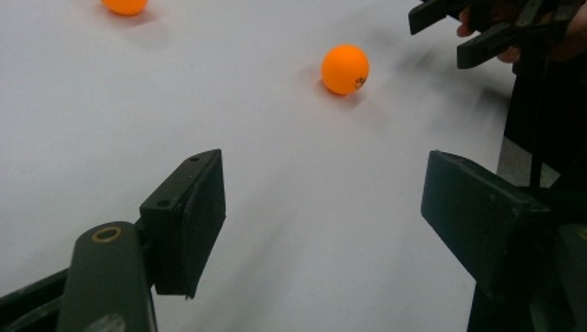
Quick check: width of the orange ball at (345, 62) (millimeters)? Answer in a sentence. For the orange ball at (345, 62), the width is 38mm.
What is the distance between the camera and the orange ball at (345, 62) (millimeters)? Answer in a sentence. The distance from the camera to the orange ball at (345, 62) comes out to 238mm.
